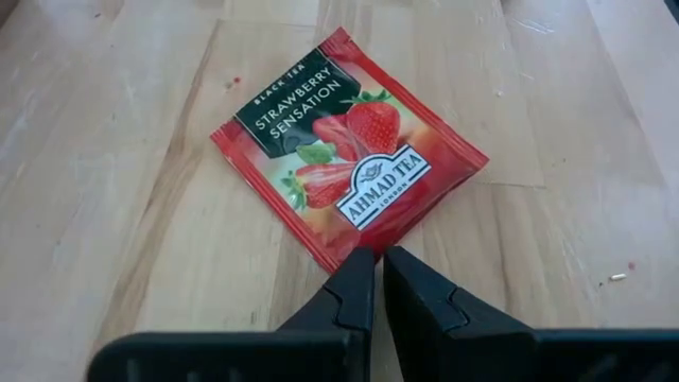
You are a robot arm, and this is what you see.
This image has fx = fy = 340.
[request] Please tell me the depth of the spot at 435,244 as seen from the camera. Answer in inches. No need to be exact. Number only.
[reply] 5
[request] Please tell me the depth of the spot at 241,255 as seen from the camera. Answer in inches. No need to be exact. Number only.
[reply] 4
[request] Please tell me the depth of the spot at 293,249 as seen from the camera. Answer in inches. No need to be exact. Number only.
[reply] 4
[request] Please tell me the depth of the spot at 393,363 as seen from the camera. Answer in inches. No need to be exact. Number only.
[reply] 4
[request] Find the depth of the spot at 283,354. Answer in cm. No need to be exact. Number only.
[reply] 4
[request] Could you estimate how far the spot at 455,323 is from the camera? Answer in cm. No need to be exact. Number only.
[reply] 6
